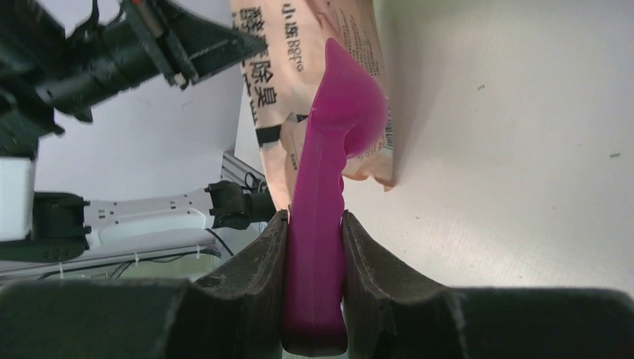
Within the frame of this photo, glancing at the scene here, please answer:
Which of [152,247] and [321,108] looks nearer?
[321,108]

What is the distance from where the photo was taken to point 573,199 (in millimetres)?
294

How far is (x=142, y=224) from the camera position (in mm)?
527

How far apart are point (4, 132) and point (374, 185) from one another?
16.51 inches

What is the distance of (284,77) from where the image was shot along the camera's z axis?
0.352m

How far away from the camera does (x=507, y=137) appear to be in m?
0.339

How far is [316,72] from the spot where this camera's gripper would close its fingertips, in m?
0.241

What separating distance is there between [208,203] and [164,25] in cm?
35.2

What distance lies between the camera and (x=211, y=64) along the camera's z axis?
0.328m

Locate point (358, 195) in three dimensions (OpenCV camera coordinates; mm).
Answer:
(61, 25, 511)

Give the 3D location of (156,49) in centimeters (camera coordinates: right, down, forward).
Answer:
(-14.8, -11.8, 29.0)

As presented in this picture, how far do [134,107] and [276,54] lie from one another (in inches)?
22.46

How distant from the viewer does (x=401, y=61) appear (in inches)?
17.47

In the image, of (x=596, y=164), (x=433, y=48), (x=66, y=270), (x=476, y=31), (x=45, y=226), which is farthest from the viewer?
(x=66, y=270)

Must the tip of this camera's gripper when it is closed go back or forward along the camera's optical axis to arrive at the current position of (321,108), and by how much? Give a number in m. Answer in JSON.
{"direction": "forward", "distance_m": 0.027}

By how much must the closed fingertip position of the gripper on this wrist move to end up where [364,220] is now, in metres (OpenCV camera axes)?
(0.071, 0.046, 0.352)

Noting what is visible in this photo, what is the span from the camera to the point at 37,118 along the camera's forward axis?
29.5 centimetres

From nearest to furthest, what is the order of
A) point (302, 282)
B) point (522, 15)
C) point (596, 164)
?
point (302, 282) → point (596, 164) → point (522, 15)

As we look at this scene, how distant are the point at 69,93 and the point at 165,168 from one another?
1.918ft

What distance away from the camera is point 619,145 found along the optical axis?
270 mm

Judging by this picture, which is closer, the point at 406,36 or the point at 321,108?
the point at 321,108

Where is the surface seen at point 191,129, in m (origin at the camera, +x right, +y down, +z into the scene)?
(-0.341, -0.133, 0.856)

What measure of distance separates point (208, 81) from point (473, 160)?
70.2 cm

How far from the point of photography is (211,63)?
0.328 m

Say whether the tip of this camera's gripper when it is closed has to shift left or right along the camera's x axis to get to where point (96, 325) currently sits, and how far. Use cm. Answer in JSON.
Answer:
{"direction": "left", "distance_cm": 2.0}

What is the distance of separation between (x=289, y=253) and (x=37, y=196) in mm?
538

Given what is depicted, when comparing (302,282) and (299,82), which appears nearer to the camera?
(302,282)
